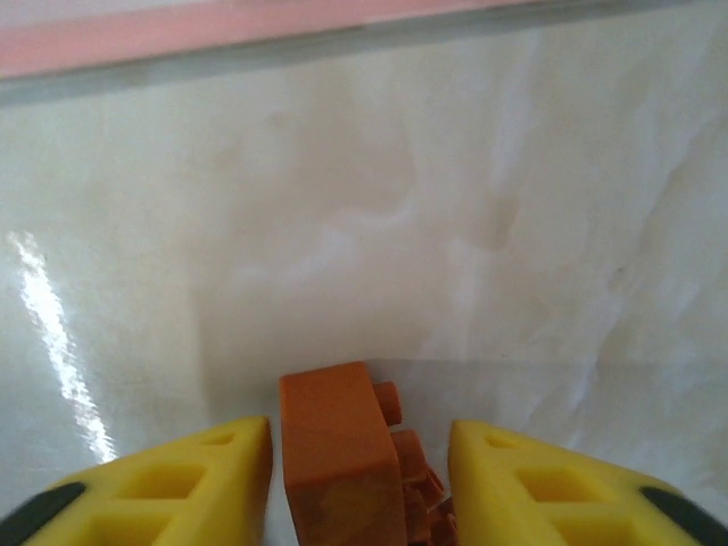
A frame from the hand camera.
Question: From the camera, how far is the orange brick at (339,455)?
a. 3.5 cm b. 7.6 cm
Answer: b.

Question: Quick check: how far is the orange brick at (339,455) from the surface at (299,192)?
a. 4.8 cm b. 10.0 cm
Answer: a.

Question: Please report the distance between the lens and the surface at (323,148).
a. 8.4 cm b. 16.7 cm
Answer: a.

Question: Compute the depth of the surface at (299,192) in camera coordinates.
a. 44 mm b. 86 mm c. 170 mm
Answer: b.

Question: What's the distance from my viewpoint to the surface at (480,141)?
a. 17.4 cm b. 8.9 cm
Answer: b.

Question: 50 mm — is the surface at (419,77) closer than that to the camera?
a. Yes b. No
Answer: b.

